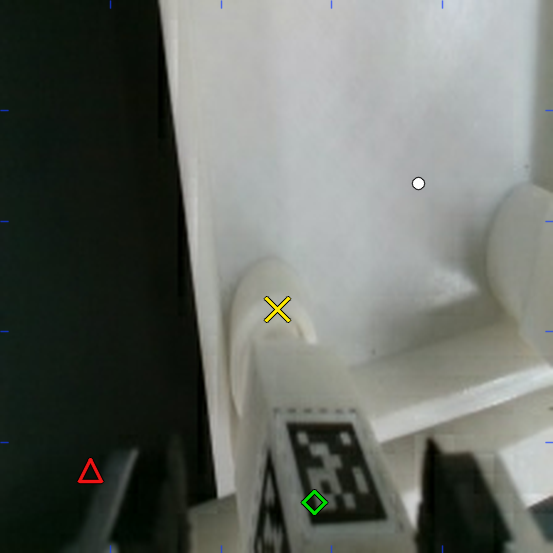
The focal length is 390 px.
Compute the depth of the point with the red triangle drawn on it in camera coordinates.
around 17 cm
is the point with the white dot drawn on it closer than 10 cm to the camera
no
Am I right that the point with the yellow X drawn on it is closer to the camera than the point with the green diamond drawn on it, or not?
no
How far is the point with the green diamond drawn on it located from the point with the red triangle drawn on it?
around 12 cm
